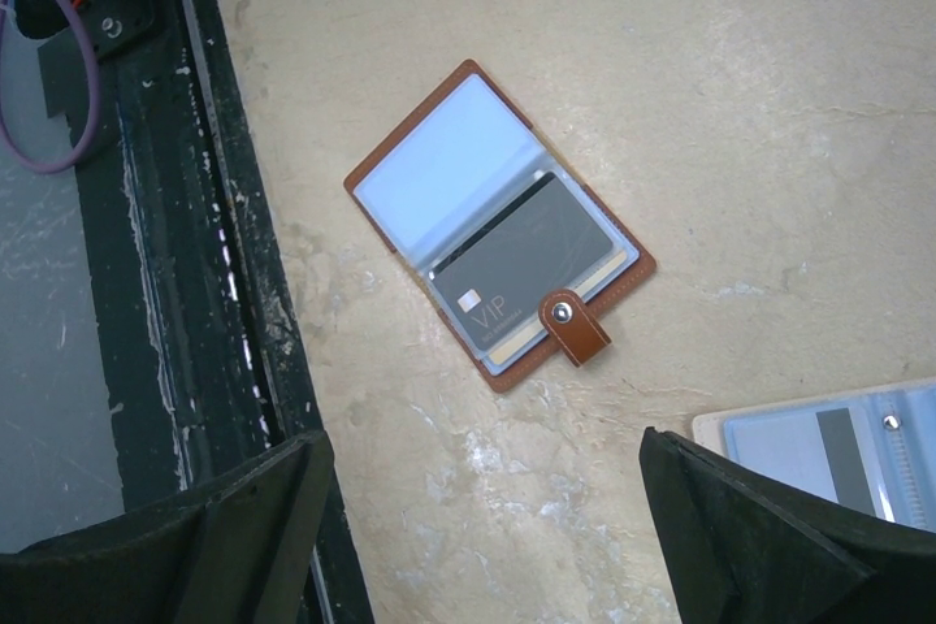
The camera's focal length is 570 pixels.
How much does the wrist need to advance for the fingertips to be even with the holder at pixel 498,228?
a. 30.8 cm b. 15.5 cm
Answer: b
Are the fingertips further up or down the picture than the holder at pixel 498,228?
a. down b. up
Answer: a
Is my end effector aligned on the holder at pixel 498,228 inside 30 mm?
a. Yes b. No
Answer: b
